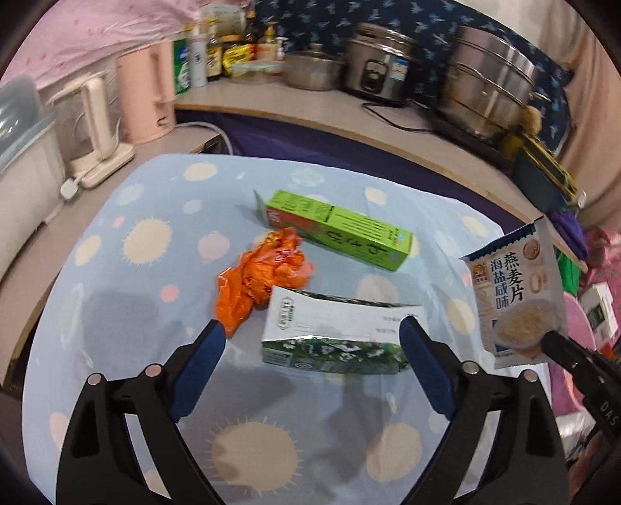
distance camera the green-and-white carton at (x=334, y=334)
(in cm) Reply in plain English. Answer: 14.6 centimetres or so.
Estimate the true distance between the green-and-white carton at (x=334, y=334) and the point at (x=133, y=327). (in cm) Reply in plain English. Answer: Looks like 17.4 centimetres.
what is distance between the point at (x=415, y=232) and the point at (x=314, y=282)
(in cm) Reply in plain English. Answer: Just about 15.6 centimetres.
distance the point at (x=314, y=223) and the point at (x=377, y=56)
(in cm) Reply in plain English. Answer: approx 62.5 centimetres
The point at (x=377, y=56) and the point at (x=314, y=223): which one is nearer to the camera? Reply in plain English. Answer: The point at (x=314, y=223).
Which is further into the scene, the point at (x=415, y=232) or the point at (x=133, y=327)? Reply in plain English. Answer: The point at (x=415, y=232) is more distant.
